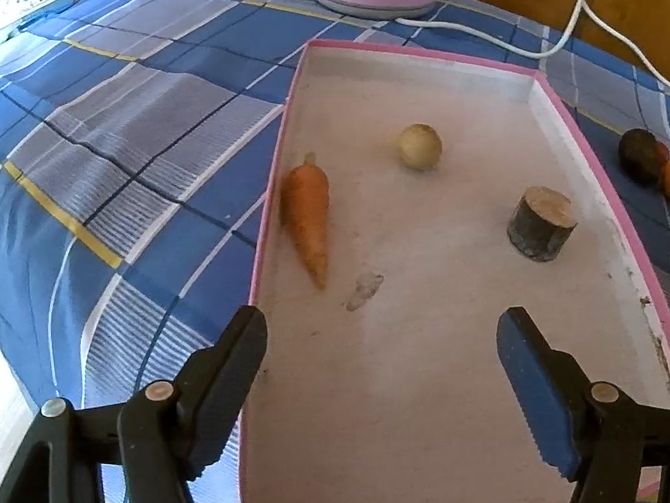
Suppose another picture is butted against this photo's left edge. Is the pink-rimmed tray near column 590, row 161 nearer that shared border than the opposite edge?
No

A curtain drawn sideways across the camera's view hides the carrot sooner than the pale round fruit near column 420, row 145. Was it drawn from the left or right?
Left

In a swap of the carrot and the pale round fruit near column 420, row 145, is the pale round fruit near column 420, row 145's trip across the image toward the left or right?
Left

The pink-rimmed tray near column 590, row 161 never gets reached by a sideways scan starting at the image centre if the scan goes which way, right or left?
Left

